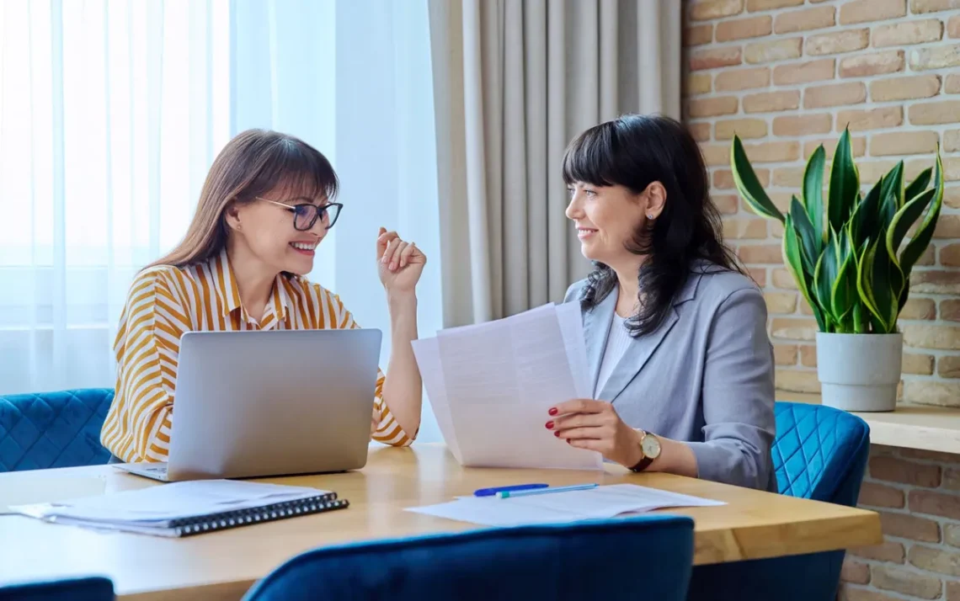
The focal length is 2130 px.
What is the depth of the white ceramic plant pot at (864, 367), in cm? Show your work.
Edge pixels: (817, 371), (901, 371)
True size across the line of sight: about 19.7 cm
Apparent size = 901 - 817 = 84 px
Depth = focal length * true size / apparent size = 2130 * 19.7 / 84 = 499.5 cm
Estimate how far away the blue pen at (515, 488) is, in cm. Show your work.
Edge pixels: (472, 493), (547, 484)
True size across the line of sight: about 12.8 cm
Apparent size = sqrt((547 - 472)^2 + (493 - 484)^2) = 76 px
Depth = focal length * true size / apparent size = 2130 * 12.8 / 76 = 358.7 cm
